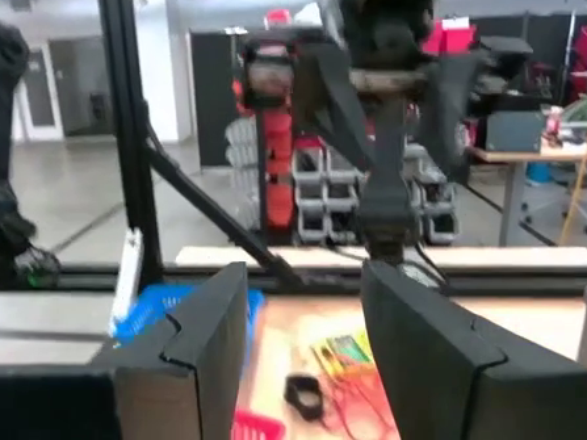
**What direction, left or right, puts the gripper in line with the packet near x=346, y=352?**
right

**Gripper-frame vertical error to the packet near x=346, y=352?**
Down by 0.276 m

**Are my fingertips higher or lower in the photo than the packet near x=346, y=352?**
Higher

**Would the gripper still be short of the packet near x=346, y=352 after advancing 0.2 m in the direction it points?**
Yes

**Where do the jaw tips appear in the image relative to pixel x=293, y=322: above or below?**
Above

